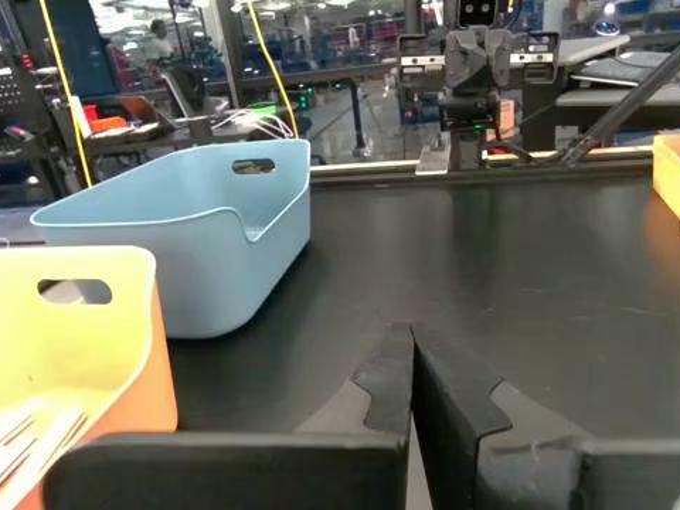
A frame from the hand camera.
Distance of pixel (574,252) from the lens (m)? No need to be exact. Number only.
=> 0.47
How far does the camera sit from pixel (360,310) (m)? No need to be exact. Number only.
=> 0.42
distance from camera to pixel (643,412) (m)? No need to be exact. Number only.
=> 0.27
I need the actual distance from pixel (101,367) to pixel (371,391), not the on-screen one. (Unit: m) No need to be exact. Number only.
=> 0.33
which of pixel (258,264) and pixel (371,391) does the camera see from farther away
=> pixel (258,264)
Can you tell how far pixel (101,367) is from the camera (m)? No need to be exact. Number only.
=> 0.34
